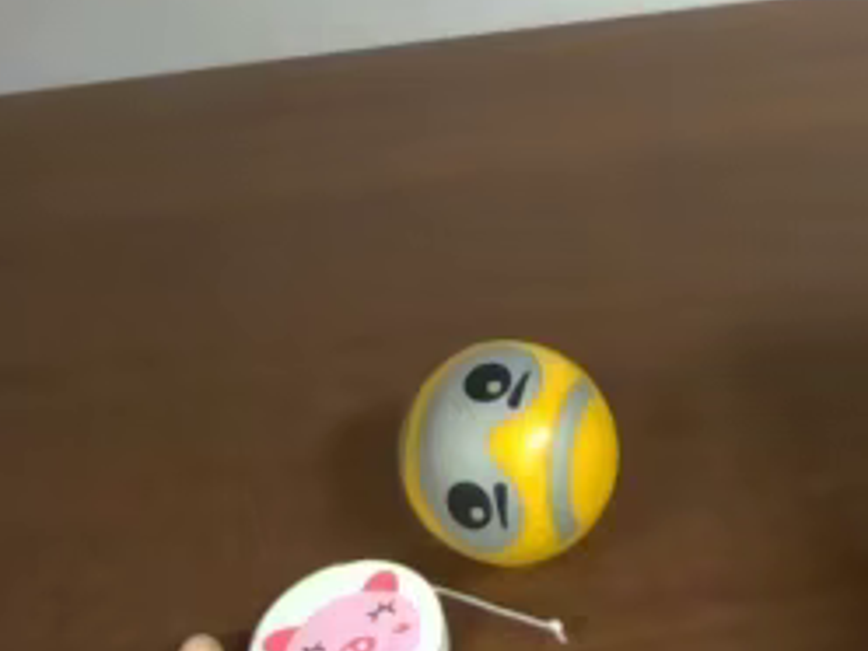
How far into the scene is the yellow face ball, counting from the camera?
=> about 0.282 m
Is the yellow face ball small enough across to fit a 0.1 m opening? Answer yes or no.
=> yes
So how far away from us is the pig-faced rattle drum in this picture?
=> about 0.281 m
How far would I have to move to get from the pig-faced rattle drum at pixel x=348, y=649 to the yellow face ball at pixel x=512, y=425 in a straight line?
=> about 0.069 m
